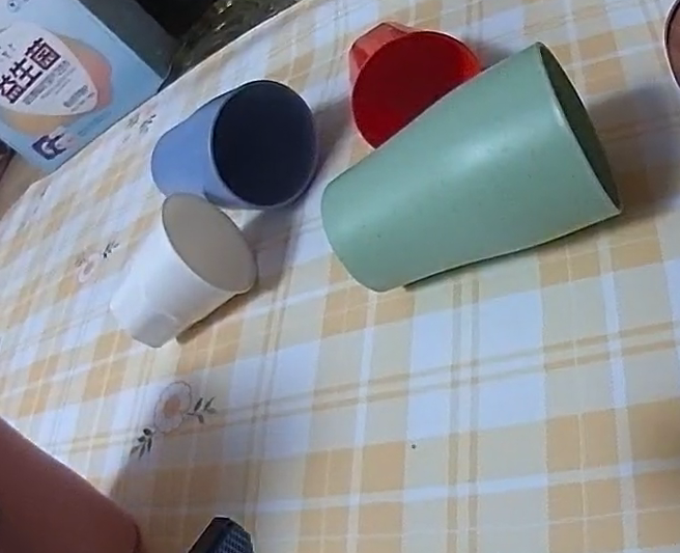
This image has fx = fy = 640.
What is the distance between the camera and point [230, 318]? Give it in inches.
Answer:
13.4 inches
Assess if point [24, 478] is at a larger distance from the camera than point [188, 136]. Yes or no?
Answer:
no
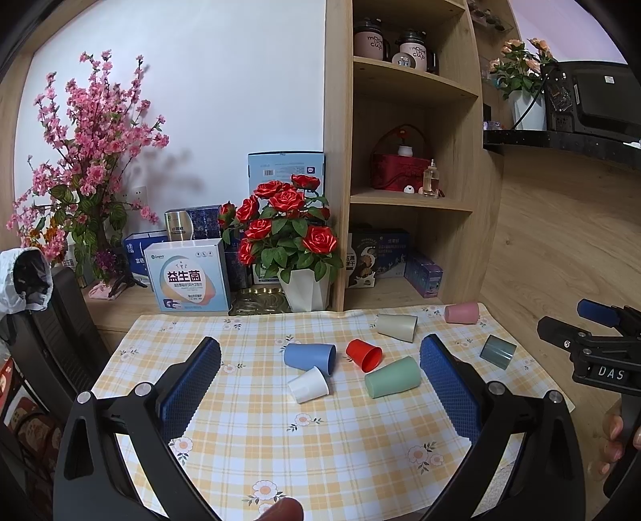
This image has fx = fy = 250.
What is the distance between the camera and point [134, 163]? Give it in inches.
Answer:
30.4 inches
